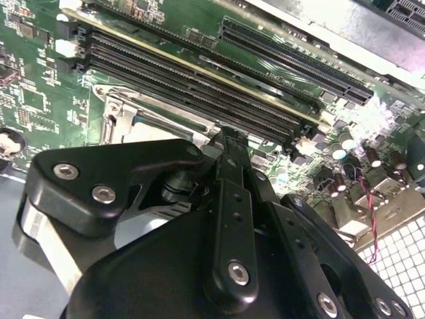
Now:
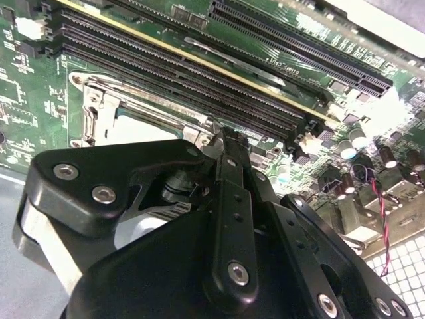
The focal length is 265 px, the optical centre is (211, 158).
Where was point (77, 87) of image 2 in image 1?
[99, 97]
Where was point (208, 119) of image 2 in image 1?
[215, 125]
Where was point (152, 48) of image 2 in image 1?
[168, 64]
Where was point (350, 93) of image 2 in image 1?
[339, 102]
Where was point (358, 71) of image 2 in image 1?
[344, 83]
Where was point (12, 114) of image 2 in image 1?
[36, 122]
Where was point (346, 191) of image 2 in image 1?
[339, 188]
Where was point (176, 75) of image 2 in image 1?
[188, 87]
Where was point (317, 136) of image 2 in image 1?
[311, 139]
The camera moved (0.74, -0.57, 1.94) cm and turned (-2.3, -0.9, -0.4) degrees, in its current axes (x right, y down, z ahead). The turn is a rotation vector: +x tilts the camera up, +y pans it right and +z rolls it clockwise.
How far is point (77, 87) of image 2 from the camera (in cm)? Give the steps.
In image 1: (99, 97)
Lens distortion: small
With the camera's turn undone = (99, 97) rotated by (2.3, 0.9, 0.4) degrees = (103, 85)
Disparity in x = 103 − 77 = 26 px
Pixels from centre = 103 − 211 = -108 px
Depth = (focal length × move right − pixels from centre × move ahead) / disparity = (265 × 0.74 − (-108) × 1.94) / 26 = (196.1 − (-209.52)) / 26 = 405.62 / 26 = 15.6 cm
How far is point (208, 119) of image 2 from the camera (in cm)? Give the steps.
In image 1: (215, 125)
Lens distortion: small
With the camera's turn undone = (215, 125) rotated by (2.3, 0.9, 0.4) degrees = (219, 114)
Disparity in x = 219 − 208 = 11 px
Pixels from centre = 219 − 211 = 8 px
Depth = (focal length × move right − pixels from centre × move ahead) / disparity = (265 × 0.74 − 8 × 1.94) / 11 = (196.1 − 15.52) / 11 = 180.58 / 11 = 16.4 cm
